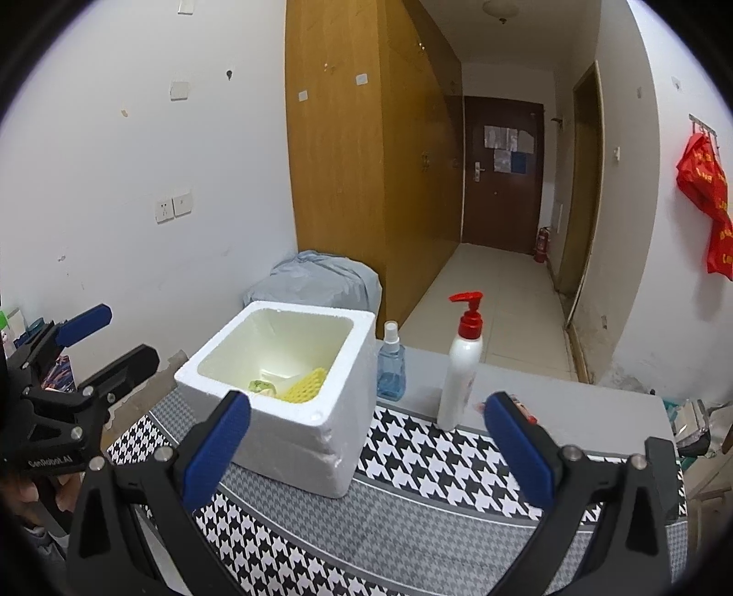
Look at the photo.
**Question:** In this picture, how far from the camera is the point at (482,527) (mm)? Roughly is fine.
**Answer:** Roughly 230 millimeters

**Question:** Is the point at (243,156) or the point at (445,229) the nearer one?
**Answer:** The point at (243,156)

**Question:** Next: the point at (463,108) or the point at (297,244), which is closer to the camera?
**Answer:** The point at (297,244)

